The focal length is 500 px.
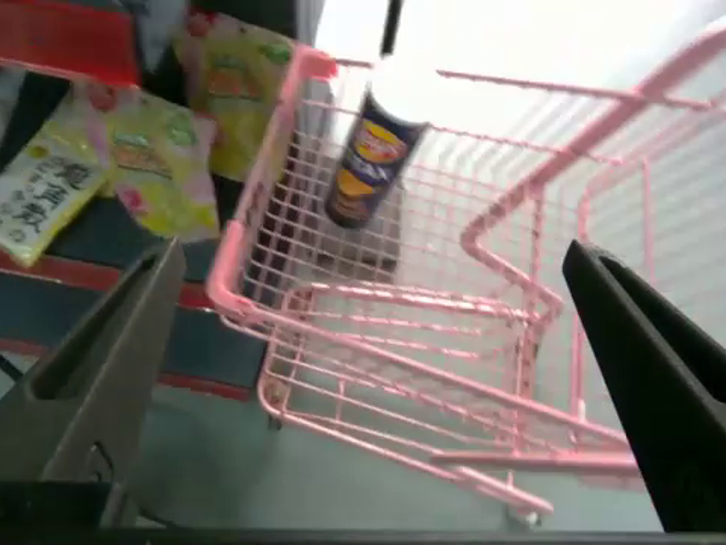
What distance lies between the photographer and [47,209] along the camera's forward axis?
2.045 ft

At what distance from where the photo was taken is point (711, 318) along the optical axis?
133.2 cm

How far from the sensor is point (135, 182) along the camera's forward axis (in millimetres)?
577

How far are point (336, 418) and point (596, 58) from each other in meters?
1.47

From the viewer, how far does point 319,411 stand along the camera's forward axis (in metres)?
1.06

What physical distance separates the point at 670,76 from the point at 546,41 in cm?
132.9

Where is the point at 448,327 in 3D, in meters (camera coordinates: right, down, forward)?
(0.191, 0.126, 1.142)

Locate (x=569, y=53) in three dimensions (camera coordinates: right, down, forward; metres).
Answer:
(0.681, -0.725, 1.688)

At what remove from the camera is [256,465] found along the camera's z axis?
3.407 ft

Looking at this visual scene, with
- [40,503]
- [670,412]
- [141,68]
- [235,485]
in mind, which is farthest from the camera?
[235,485]

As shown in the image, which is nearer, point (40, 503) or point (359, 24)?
point (40, 503)

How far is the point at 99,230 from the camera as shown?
64.7cm

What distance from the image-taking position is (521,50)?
166.5cm

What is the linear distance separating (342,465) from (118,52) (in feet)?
3.16

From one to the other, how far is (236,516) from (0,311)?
64.2cm

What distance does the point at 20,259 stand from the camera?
600 mm

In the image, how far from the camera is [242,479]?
1.03 meters

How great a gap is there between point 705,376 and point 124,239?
2.224ft

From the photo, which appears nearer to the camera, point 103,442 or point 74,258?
point 103,442

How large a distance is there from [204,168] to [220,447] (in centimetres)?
72.0

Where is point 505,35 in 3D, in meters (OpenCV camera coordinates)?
(0.472, -0.788, 1.681)

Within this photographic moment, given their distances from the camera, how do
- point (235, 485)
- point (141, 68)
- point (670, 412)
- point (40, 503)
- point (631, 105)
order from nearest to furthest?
point (40, 503) → point (670, 412) → point (141, 68) → point (631, 105) → point (235, 485)

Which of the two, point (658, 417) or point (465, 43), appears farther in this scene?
point (465, 43)
